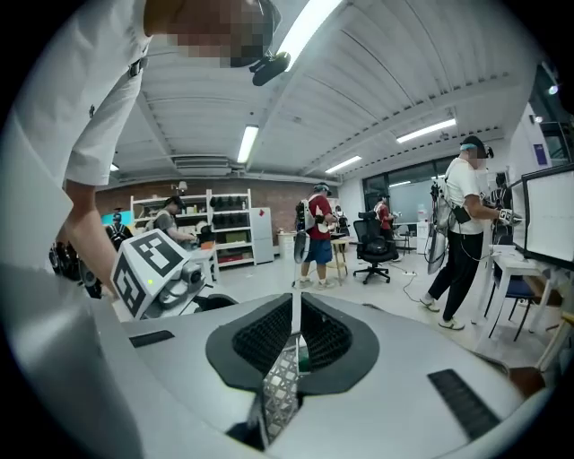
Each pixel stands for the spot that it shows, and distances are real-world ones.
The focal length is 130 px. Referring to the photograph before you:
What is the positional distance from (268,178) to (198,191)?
2.091m

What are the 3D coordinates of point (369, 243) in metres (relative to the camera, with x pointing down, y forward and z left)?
(0.263, 2.109, -1.319)

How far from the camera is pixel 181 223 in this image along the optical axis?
287.1cm

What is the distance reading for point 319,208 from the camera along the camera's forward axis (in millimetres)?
1731

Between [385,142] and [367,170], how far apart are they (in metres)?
1.757

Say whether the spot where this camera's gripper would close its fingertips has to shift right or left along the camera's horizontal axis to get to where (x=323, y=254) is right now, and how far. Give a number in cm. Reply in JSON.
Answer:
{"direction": "right", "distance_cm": 43.9}

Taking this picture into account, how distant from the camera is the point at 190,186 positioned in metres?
3.211

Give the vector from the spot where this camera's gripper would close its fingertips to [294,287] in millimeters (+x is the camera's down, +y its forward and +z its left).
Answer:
(929, 2021, -62)

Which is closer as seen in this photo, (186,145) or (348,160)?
(186,145)

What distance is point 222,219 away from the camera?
122.16 inches

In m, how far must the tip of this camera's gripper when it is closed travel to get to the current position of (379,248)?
2.363

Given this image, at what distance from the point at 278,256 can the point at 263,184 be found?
2377 millimetres

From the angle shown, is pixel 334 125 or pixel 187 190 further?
pixel 187 190

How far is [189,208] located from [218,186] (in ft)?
3.631

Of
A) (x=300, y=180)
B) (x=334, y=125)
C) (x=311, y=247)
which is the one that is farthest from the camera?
(x=300, y=180)

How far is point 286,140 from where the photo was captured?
2.677 m

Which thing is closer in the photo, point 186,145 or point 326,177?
point 186,145

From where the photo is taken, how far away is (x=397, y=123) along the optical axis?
1646mm

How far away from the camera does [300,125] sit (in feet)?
7.275

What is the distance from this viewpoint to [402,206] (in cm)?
363.8

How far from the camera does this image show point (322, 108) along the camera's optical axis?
1741 millimetres

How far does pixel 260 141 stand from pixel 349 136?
1.917 meters

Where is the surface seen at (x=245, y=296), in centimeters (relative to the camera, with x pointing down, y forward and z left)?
(105.2, 189.4, 70.6)

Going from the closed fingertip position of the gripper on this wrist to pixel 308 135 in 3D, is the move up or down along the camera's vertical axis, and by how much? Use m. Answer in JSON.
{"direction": "up", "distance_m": 2.016}

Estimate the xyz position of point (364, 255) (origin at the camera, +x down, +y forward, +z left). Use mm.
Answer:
(445, 1975, -1161)

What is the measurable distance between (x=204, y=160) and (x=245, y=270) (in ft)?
9.225

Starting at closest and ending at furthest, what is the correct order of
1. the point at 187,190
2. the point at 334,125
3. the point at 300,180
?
1. the point at 334,125
2. the point at 187,190
3. the point at 300,180
